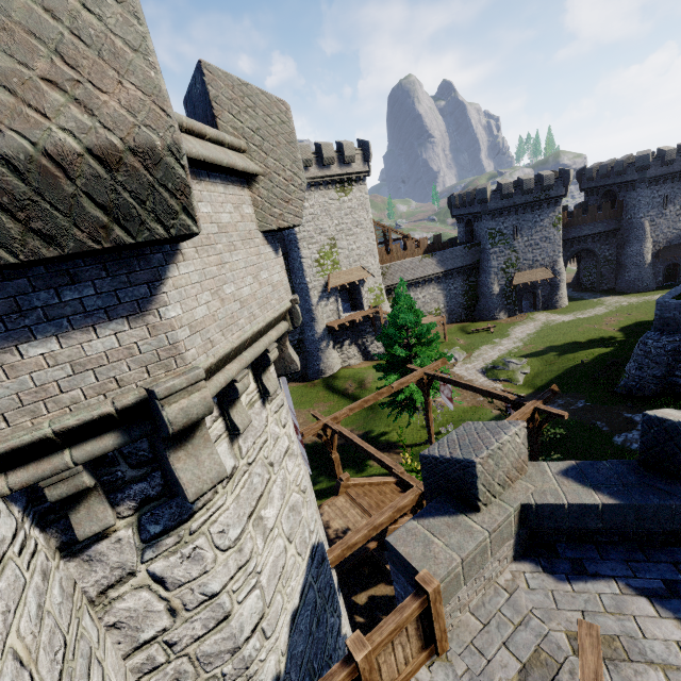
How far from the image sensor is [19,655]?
231 centimetres

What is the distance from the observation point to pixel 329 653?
725 cm

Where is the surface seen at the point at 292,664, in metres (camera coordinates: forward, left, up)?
(5.67, 0.81, -5.39)

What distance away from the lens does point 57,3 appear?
2.02 m

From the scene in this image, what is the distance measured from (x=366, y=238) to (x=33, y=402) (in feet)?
123

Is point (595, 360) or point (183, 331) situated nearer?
point (183, 331)

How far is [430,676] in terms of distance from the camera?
436cm

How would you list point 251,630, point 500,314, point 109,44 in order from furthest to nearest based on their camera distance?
point 500,314 > point 251,630 > point 109,44

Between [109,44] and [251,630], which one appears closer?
[109,44]

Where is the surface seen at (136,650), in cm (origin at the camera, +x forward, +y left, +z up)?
(398, 238, -363)

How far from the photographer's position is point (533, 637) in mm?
4512

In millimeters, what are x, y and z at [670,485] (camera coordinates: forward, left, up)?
(5070, -4920, -2163)

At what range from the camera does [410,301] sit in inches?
789

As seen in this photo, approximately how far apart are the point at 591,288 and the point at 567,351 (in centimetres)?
2595

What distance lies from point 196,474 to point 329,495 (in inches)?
725

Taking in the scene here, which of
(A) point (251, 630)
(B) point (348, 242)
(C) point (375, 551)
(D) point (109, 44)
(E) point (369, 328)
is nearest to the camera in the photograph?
(D) point (109, 44)

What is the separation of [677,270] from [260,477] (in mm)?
63588

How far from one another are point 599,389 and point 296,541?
25.7 m

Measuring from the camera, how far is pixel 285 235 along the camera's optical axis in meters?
34.9

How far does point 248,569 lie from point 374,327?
118ft

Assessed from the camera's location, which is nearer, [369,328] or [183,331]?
[183,331]

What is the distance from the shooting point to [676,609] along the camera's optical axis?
4.51 meters

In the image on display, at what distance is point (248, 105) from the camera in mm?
4922
